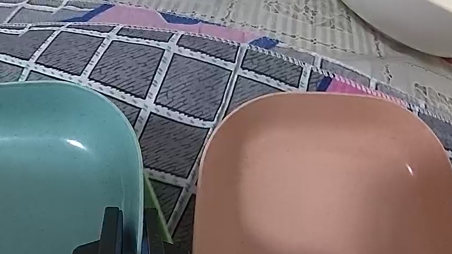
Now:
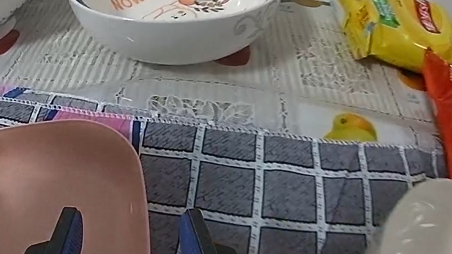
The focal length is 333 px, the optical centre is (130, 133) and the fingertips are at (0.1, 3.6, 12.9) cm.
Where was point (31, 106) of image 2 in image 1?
[298, 66]
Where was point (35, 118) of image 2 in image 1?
[306, 83]
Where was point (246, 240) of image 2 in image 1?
out of view
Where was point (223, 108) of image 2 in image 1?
out of view
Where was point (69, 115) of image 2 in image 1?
[345, 87]
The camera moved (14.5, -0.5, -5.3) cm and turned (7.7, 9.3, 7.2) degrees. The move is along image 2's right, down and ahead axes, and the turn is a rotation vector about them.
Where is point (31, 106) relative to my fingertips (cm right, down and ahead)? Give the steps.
In image 1: (298, 66)
Lens distortion: too large to triangulate
Estimated depth ~ 25.3 cm
Right of the camera ~ -7.8 cm
Down from the camera ~ -2.2 cm
Offset = (right, down, depth) - fingertips = (-7.8, -2.2, 25.3) - (0.1, 3.6, 12.9) = (-7.9, -5.8, 12.4) cm
Between the fingers? no
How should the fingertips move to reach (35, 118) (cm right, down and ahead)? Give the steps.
In image 1: (306, 83)
Lens distortion: too large to triangulate
Estimated depth ~ 24.8 cm
Right of the camera ~ -7.3 cm
Down from the camera ~ -1.2 cm
Offset = (right, down, depth) - fingertips = (-7.3, -1.2, 24.8) - (0.1, 3.6, 12.9) = (-7.4, -4.8, 11.9) cm
Between the fingers? no
